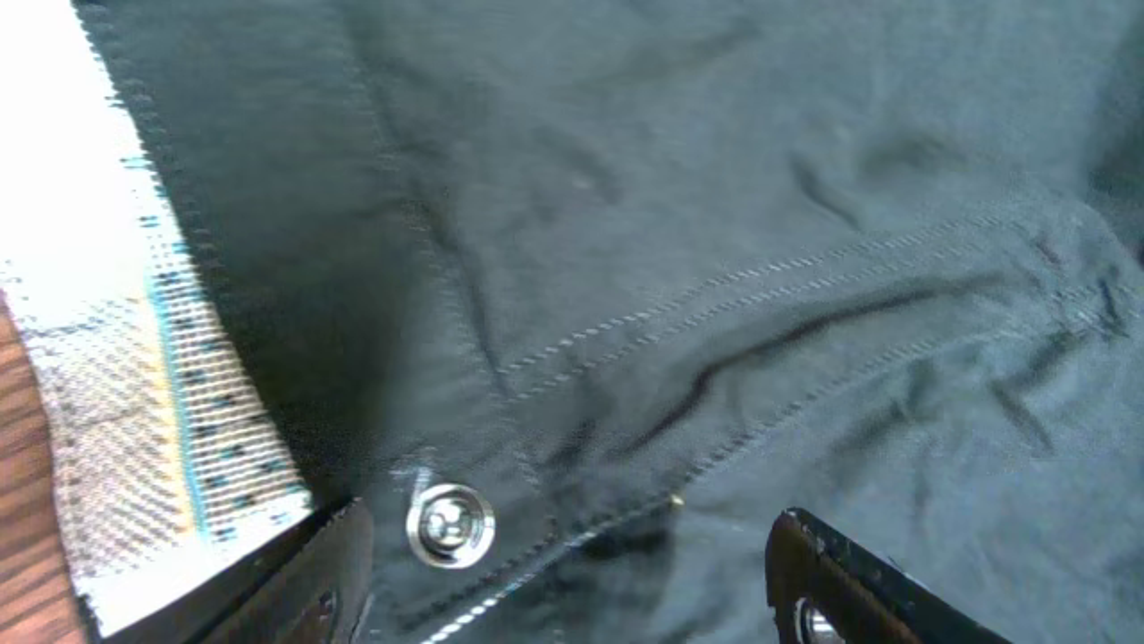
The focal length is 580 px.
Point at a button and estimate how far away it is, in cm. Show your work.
Location: (451, 521)
Edges: (406, 526), (494, 526)
Size in the image = 494 - 406 = 88 px
Real size ≈ 1.9 cm
Distance = focal length × real size / size in the image = 580 × 1.9 / 88 = 12.5 cm
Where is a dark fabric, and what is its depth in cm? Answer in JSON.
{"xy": [640, 251], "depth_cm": 14.1}
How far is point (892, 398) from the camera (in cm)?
17.5
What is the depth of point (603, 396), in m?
0.14
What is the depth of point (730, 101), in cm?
14.7
